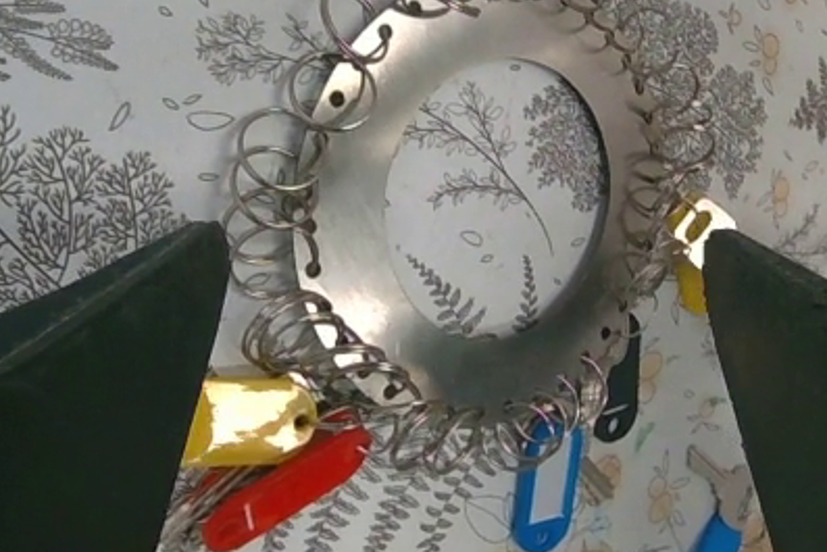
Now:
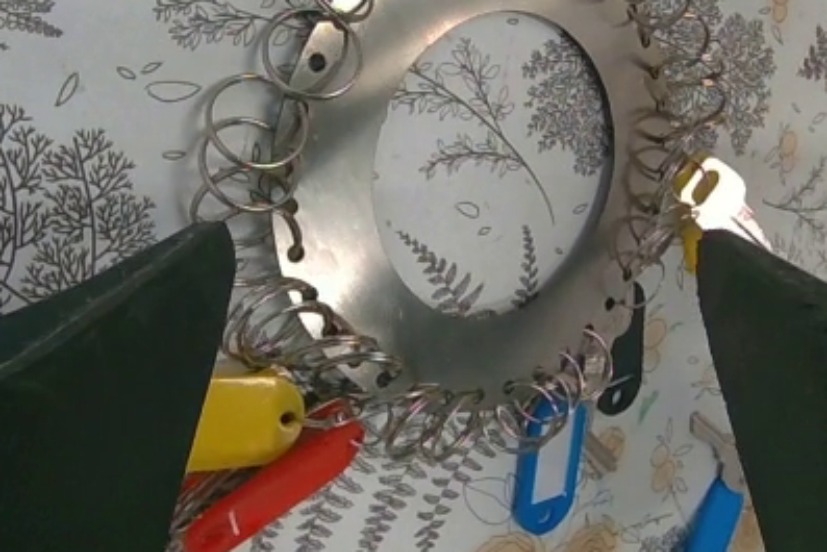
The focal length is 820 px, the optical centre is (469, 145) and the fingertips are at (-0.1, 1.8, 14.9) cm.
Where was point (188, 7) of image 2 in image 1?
[226, 48]
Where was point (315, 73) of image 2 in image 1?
[335, 109]
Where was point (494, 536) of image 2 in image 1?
out of view
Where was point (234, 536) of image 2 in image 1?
[249, 531]
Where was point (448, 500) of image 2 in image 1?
[450, 515]
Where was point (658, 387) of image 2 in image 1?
[654, 418]
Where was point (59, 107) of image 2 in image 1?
[112, 131]
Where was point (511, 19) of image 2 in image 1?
[513, 66]
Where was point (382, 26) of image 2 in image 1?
[395, 68]
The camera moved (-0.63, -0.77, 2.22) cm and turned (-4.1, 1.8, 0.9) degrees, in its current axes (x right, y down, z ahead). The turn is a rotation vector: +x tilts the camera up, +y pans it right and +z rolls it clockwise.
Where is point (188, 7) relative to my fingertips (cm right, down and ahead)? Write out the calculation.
In image 1: (226, 48)
Lens distortion: small
Without the rotation = (226, 48) rotated by (4.1, -1.8, -0.9) degrees = (193, -9)
Disparity in y = -9 - 7 = -16 px
Pixels from centre = -9 - 145 = -154 px
Depth = (focal length * move down - pixels from centre * move ahead) / disparity = (820 * (-0.77) - (-154) * 2.22) / (-16) = (-631.4 - (-341.88)) / (-16) = -289.52 / (-16) = 18.1 cm
Right of the camera = (x - centre x) * depth / focal length = (188 - 469) * 18.1 / 820 = -6.2 cm
Down from the camera = (y - centre y) * depth / focal length = (7 - 145) * 18.1 / 820 = -3.0 cm
Offset = (right, down, depth) - fingertips = (-6.2, -3.0, 18.1) - (-0.1, 1.8, 14.9) = (-6.1, -4.8, 3.2) cm
Is that point where the fingertips would close? no
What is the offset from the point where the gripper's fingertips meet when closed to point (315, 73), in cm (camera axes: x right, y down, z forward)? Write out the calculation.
In image 1: (335, 109)
Lens distortion: small
Without the rotation = (335, 109) rotated by (4.1, -1.8, -0.9) degrees = (307, 52)
Disparity in y = 52 - 73 = -21 px
Pixels from centre = 52 - 145 = -93 px
Depth = (focal length * move down - pixels from centre * move ahead) / disparity = (820 * (-0.77) - (-93) * 2.22) / (-21) = (-631.4 - (-206.46)) / (-21) = -424.94 / (-21) = 20.2 cm
Right of the camera = (x - centre x) * depth / focal length = (315 - 469) * 20.2 / 820 = -3.8 cm
Down from the camera = (y - centre y) * depth / focal length = (73 - 145) * 20.2 / 820 = -1.8 cm
Offset = (right, down, depth) - fingertips = (-3.8, -1.8, 20.2) - (-0.1, 1.8, 14.9) = (-3.7, -3.6, 5.3) cm
Is that point where the fingertips would close? no
